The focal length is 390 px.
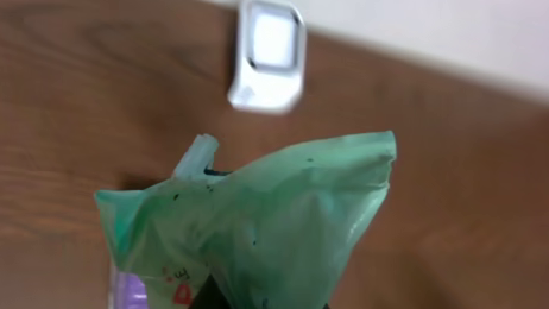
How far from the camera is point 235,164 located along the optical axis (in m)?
0.503

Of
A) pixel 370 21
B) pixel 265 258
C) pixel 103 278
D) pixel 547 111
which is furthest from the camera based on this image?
pixel 547 111

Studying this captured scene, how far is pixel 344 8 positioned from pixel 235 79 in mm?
226

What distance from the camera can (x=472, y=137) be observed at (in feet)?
2.428

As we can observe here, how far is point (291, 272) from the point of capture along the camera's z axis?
0.076 m

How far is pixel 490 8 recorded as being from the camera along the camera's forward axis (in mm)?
603

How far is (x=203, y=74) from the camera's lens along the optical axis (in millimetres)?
524

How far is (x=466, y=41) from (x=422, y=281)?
0.410 metres

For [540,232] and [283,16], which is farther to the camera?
[540,232]

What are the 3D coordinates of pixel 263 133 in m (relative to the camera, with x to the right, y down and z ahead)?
(-0.017, -0.029, 0.537)

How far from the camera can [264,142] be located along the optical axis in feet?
1.751

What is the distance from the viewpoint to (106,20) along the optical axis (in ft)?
1.585

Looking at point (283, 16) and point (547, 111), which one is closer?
point (283, 16)

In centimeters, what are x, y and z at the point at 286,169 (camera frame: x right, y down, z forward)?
(0.3, 0.3, 8.8)

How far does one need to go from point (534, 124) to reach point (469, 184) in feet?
0.945

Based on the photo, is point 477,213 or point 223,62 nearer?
point 223,62

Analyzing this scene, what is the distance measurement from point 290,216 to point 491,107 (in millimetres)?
846

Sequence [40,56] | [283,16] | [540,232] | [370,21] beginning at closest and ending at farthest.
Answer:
1. [40,56]
2. [283,16]
3. [370,21]
4. [540,232]

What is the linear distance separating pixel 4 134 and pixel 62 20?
0.525 feet

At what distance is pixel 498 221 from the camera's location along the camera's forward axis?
0.698 metres

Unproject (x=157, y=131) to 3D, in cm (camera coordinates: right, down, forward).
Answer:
(-14.5, -2.8, 46.9)

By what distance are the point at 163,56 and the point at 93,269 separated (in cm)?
27.7

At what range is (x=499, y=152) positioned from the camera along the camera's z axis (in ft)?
2.502
